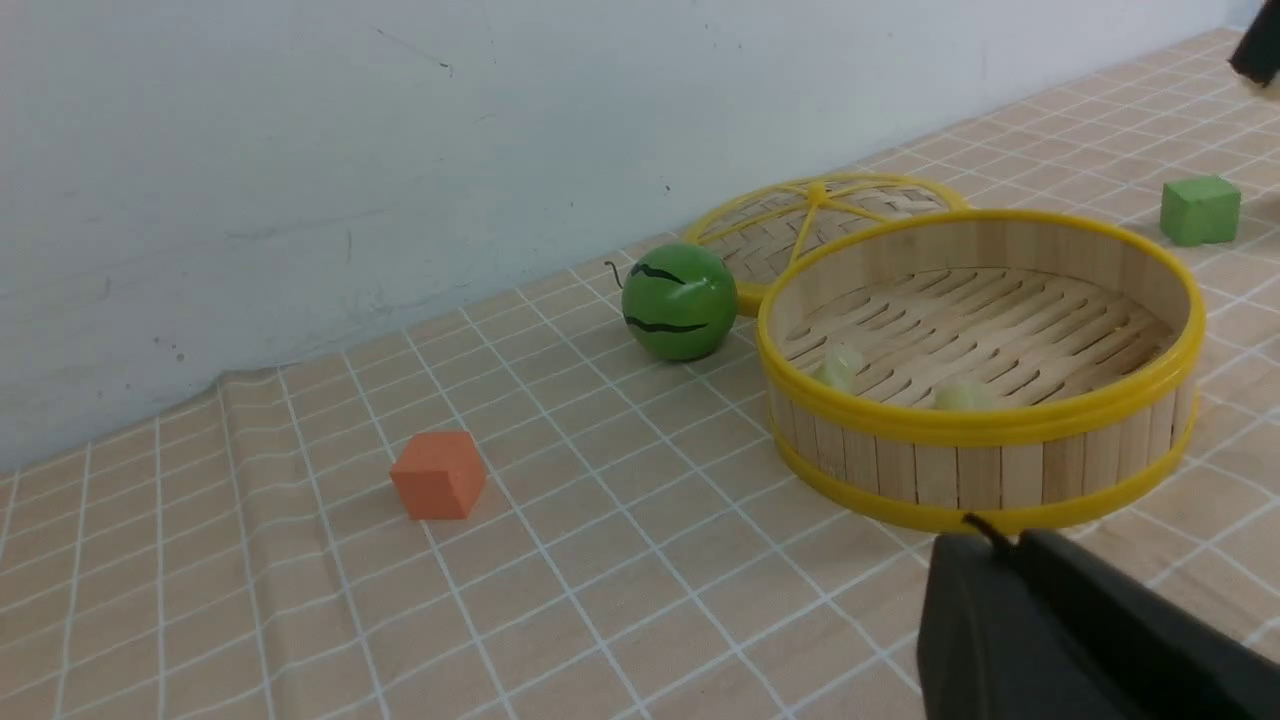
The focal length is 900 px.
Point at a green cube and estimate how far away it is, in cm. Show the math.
Position in the image: (1202, 198)
Edges: (1200, 177), (1200, 243)
Size in pixels = 243 - 177 = 66 px
True size ≈ 4.3 cm
Depth = focal length × true size / size in pixels = 900 × 4.3 / 66 = 58.6 cm
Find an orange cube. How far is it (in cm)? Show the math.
Position in the image: (437, 471)
Edges: (390, 475), (485, 475)
Size in pixels = 485 - 390 = 95 px
True size ≈ 5.3 cm
Depth = focal length × true size / size in pixels = 900 × 5.3 / 95 = 50.2 cm
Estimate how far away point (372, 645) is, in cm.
43.7
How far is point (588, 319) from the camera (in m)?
0.68
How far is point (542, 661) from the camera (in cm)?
40.8
